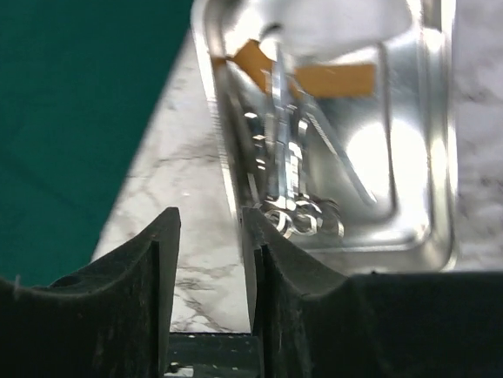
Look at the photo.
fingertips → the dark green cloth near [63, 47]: 10.3 in
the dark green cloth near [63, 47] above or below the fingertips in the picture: Above
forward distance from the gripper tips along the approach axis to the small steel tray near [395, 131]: 4.2 in
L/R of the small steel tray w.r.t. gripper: Right
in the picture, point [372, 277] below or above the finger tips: Below
